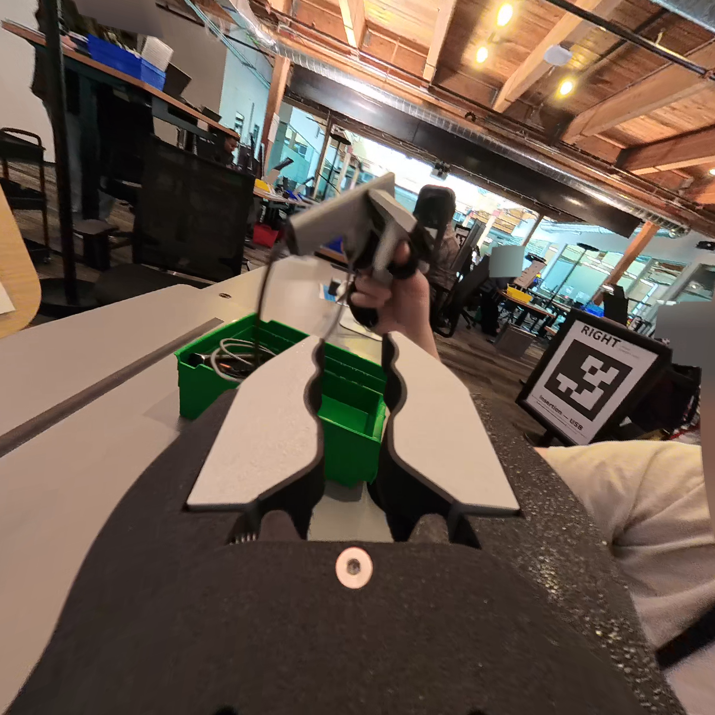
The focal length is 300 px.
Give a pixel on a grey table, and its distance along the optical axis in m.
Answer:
(76, 368), 0.424 m

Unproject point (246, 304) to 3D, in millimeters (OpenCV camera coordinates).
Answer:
(-334, -159, 900)

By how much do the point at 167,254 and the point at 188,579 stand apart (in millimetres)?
1736

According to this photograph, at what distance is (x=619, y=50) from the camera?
10.665 ft

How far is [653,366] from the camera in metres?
0.62

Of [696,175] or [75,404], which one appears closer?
[75,404]

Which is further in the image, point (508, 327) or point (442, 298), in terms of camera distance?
point (508, 327)

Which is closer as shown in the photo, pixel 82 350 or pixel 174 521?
pixel 174 521

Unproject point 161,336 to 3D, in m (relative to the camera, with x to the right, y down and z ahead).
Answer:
(-0.366, -0.039, 0.561)

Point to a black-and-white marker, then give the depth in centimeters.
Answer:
(580,379), 75.7 centimeters

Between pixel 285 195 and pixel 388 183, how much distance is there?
5.49 meters

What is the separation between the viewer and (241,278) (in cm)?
108.4

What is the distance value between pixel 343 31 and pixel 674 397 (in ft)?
20.74

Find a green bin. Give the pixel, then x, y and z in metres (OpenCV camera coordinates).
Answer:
(201, 383), at (-0.197, 0.032, 0.378)

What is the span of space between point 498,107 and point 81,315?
6.13 metres

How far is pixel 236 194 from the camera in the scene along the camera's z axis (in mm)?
1467

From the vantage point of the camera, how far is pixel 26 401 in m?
0.35

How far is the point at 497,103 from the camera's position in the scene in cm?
458.4

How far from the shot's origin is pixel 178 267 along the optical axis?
4.858ft

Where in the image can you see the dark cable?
(261,304)

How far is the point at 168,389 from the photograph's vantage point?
45.4 centimetres
